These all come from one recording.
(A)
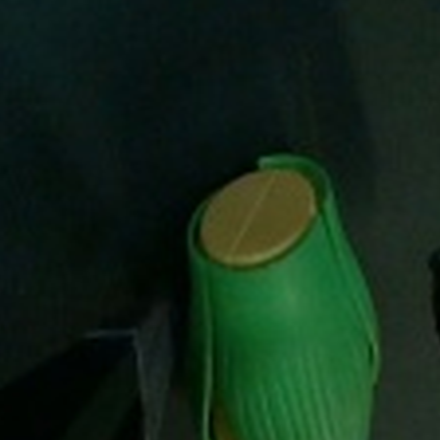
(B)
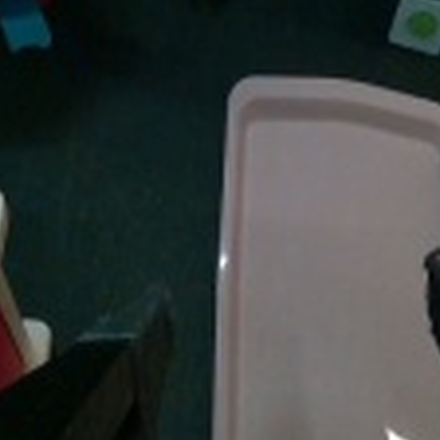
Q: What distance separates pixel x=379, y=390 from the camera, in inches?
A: Approx. 12.7 in.
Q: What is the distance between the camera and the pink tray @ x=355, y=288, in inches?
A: Approx. 13.5 in.
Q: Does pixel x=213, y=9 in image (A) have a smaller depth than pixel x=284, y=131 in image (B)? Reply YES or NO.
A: YES.
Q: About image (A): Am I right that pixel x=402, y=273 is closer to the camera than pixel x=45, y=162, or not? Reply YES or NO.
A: NO.
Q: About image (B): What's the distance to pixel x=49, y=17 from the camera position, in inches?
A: Approx. 15.6 in.
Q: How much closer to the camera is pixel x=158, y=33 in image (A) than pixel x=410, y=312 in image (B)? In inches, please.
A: 7.8 in.
